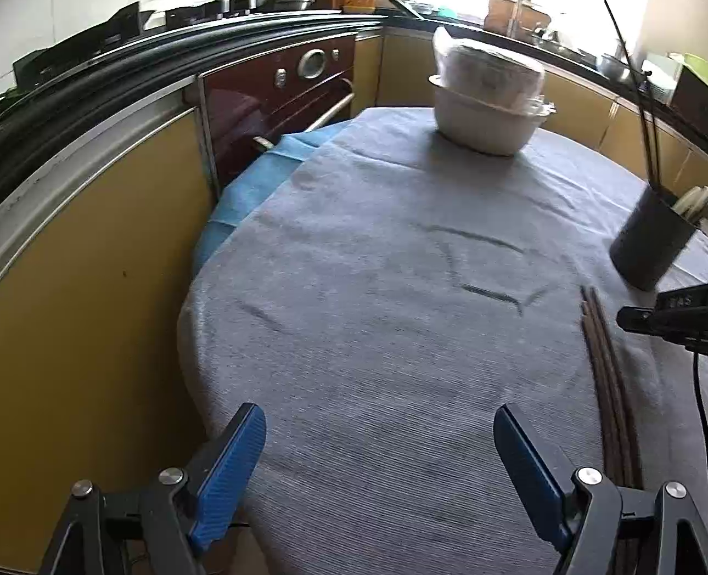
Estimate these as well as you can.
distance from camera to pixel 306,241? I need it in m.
0.278 meters
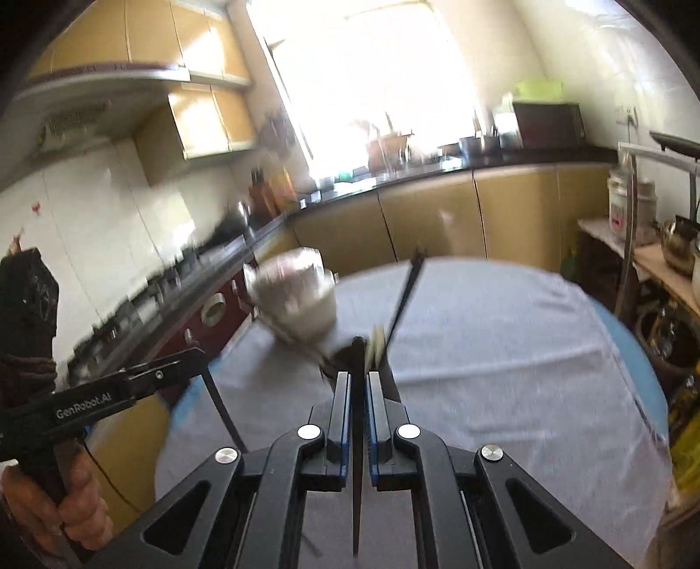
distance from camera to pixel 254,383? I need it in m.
0.494 meters
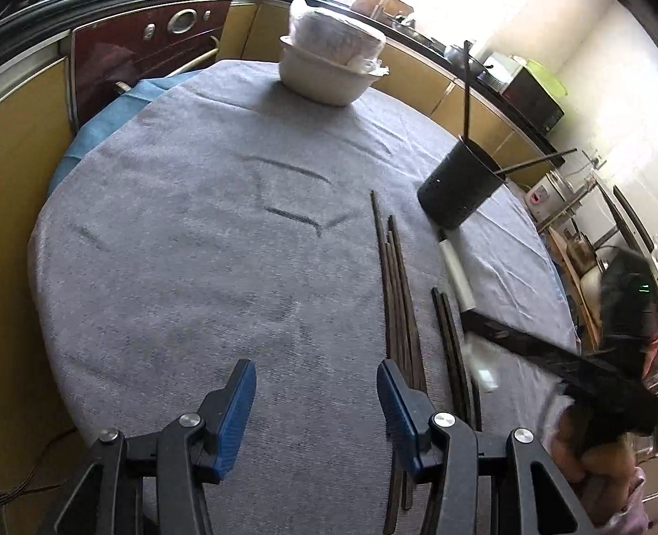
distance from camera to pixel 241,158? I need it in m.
0.262 meters
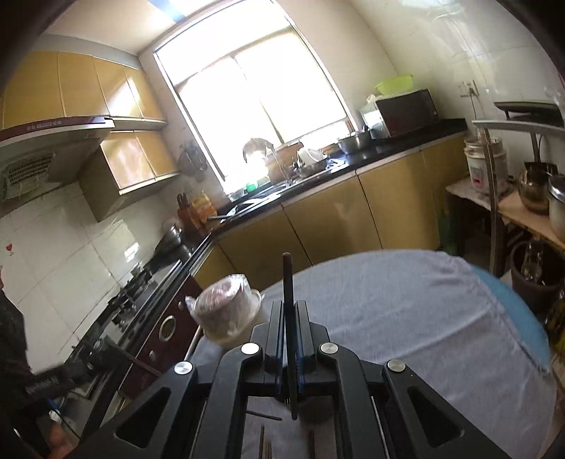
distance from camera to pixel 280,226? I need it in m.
1.163 meters
